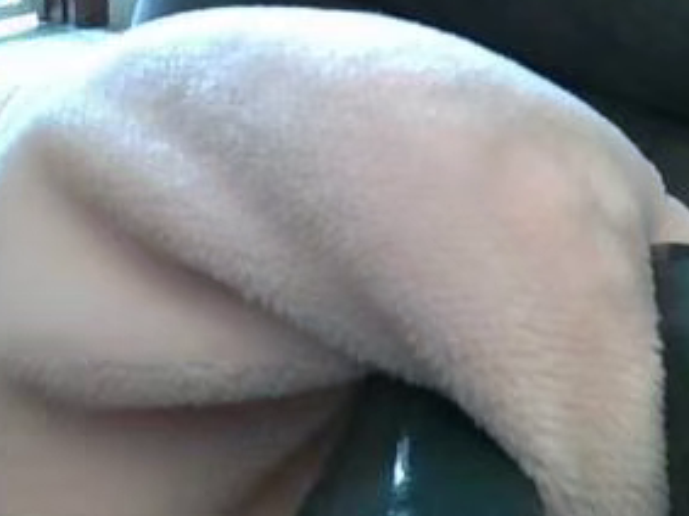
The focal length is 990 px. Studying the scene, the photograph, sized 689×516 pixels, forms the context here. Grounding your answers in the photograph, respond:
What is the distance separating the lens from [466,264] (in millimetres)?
64

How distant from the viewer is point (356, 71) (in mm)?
72

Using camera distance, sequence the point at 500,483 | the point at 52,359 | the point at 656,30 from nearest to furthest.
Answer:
the point at 500,483 → the point at 52,359 → the point at 656,30

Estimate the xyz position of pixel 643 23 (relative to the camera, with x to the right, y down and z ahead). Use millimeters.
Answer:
(141, -111, 453)

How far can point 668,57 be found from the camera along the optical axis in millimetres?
455

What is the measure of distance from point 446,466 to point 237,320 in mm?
23

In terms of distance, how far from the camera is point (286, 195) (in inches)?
2.74

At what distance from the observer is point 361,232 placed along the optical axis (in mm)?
66

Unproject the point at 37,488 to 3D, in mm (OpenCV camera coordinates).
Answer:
(-26, 20, 84)

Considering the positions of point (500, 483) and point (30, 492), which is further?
point (30, 492)

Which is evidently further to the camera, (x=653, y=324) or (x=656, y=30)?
(x=656, y=30)

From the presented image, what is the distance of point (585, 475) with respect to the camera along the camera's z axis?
0.060 meters

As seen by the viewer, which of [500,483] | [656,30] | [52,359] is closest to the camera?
[500,483]

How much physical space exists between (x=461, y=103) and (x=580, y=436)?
0.083 ft

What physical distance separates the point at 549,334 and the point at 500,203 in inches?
0.40

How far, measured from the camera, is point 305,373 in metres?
0.071

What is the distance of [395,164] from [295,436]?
2.4 cm

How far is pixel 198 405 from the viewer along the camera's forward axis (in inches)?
3.07

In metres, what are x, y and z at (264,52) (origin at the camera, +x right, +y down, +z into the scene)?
(-0.006, -0.016, 0.077)

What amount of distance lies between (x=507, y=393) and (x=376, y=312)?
0.035 feet

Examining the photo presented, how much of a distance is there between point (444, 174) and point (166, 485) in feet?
0.120

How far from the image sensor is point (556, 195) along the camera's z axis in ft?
0.224
